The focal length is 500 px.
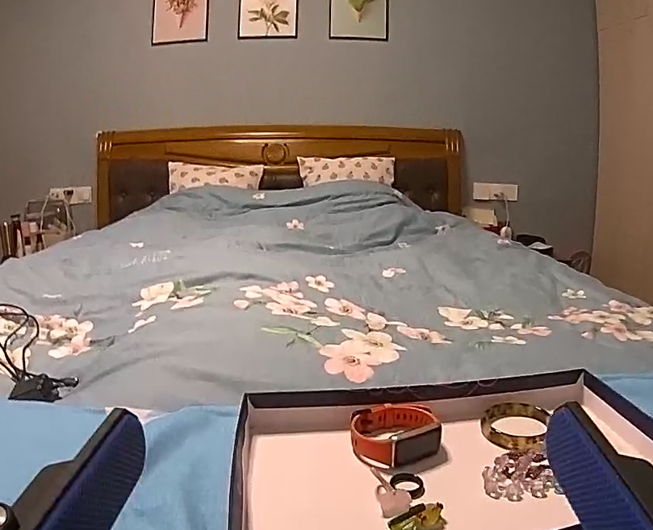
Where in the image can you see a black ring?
(406,485)

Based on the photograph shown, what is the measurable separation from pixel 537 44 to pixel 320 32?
1155 mm

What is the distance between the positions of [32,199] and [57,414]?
2455mm

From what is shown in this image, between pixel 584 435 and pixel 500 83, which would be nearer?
pixel 584 435

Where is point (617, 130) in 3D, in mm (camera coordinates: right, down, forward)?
(1531, -720, 2242)

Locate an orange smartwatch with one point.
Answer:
(394, 436)

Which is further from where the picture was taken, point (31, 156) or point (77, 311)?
point (31, 156)

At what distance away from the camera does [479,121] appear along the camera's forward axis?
94.11 inches

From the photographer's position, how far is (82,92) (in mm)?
2250

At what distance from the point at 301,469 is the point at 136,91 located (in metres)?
2.391

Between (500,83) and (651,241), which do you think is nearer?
(651,241)

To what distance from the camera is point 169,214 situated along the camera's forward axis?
1.914 m

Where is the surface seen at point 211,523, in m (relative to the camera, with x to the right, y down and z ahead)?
(-0.069, 0.151, 0.259)

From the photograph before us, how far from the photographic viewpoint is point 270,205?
2029mm

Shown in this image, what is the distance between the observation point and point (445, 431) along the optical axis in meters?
0.364

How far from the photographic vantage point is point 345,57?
2.295 m

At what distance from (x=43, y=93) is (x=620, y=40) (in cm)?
307.1

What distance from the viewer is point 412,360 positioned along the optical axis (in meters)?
0.650

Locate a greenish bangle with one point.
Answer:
(515,424)

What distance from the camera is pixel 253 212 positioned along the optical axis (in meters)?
1.962
